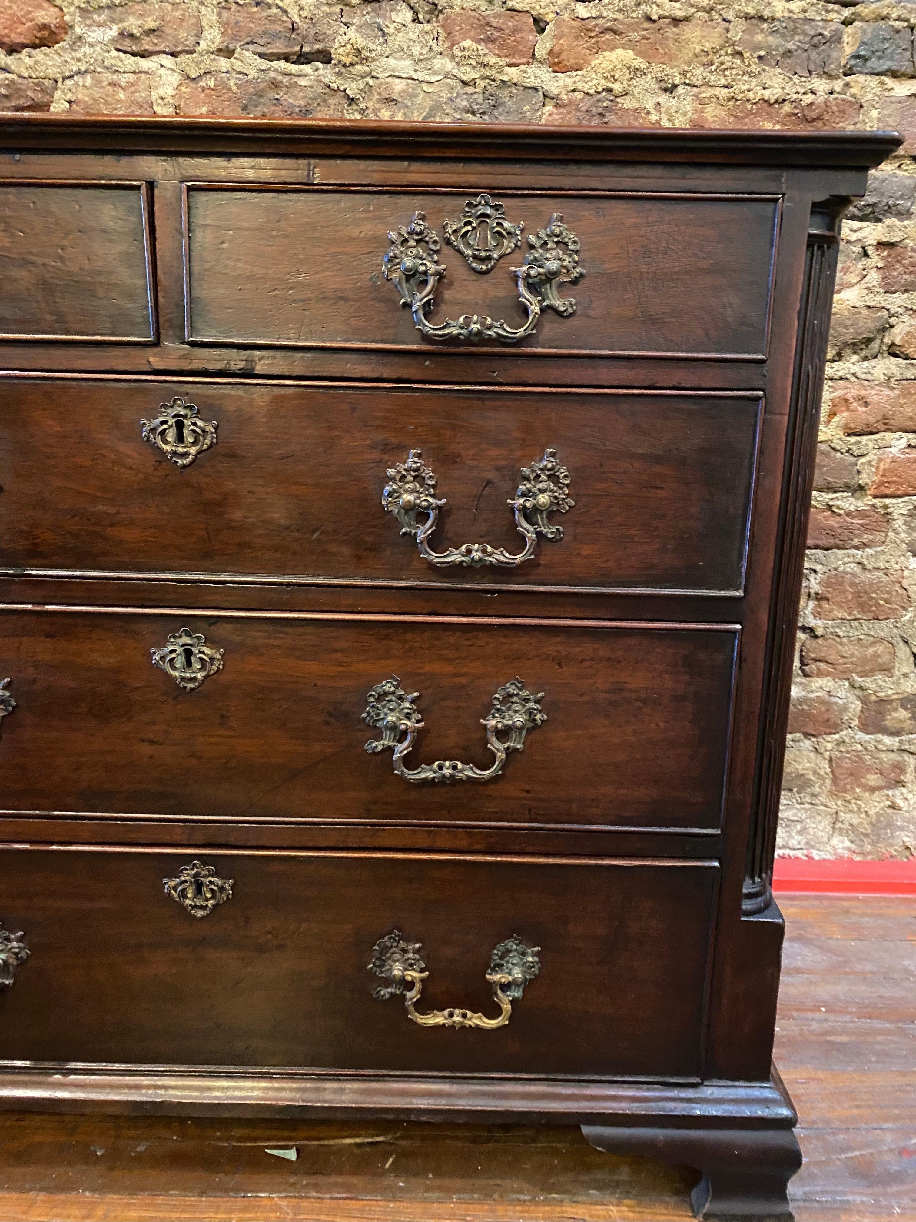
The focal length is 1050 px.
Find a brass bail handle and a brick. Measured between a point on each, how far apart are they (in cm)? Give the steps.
Brass bail handle: at (482, 257), depth: about 80.3 cm
Brick: at (453, 101), depth: about 119.2 cm
Gap across the image: about 30.8 cm
Depth gap = 119.2 - 80.3 = 38.9 cm
Total distance = sqrt(gap across the image^2 + depth gap^2) = sqrt(30.8^2 + 38.9^2) = 49.6 cm
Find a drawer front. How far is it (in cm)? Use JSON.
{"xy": [353, 298], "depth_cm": 81.2}
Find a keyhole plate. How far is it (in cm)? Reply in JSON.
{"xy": [482, 234], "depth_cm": 80.1}
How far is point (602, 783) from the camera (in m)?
0.880
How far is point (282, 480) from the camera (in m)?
0.836
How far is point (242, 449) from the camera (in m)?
0.832
